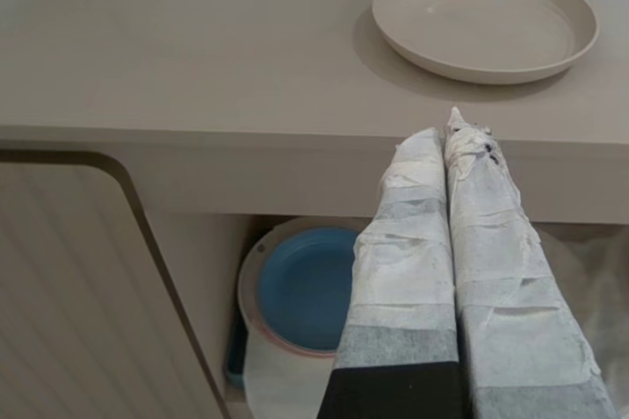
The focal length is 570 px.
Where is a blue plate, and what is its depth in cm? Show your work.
Location: (307, 270)
Endpoints: (297, 346), (310, 229)
Size in the image = √((310 − 297)² + (346 − 229)²) = 118 px
True size ≈ 16.8 cm
Distance from the camera = focal length × true size ÷ size in the image = 570 × 16.8 ÷ 118 = 81.2 cm
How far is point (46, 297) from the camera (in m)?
0.540
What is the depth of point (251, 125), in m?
0.409
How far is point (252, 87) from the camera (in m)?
0.441
